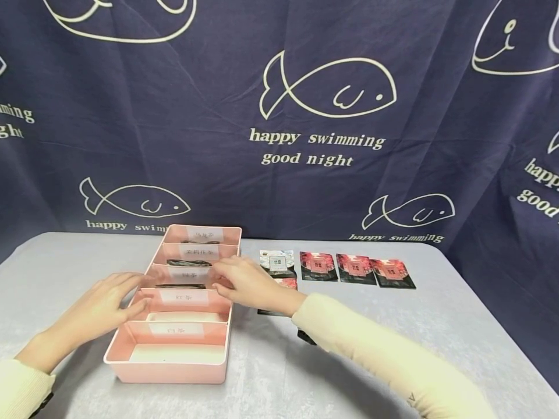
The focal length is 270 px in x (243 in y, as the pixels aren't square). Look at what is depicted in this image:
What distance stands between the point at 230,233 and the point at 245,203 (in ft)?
0.272

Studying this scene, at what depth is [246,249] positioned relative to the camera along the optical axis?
2.156 feet

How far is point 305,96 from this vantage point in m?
0.464

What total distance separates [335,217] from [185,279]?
359mm

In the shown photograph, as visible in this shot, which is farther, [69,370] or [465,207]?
[465,207]

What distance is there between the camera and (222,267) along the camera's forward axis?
1.388 ft

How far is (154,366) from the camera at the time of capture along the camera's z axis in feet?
1.269

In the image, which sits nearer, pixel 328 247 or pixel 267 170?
pixel 267 170

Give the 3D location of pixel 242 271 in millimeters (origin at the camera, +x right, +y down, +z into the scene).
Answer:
(-56, 103, 408)

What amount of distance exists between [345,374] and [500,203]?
0.466 m

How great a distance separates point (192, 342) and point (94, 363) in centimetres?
14.4

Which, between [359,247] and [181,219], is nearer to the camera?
[181,219]

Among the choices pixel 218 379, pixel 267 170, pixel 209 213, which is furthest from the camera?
pixel 209 213

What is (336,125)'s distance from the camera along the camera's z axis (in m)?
0.501

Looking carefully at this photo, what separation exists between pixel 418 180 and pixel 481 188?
0.510 ft

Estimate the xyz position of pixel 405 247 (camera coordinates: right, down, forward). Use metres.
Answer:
(0.321, 0.109, 0.710)

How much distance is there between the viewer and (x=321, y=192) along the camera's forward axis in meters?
0.591

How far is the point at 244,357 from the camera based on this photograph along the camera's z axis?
43.8cm

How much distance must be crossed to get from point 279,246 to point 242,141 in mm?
304

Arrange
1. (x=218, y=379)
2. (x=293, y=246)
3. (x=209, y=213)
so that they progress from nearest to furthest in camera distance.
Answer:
(x=218, y=379)
(x=209, y=213)
(x=293, y=246)

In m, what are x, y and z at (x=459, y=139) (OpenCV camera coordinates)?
(0.366, -0.159, 0.567)

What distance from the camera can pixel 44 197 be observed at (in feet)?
1.956

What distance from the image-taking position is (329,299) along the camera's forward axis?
14.47 inches
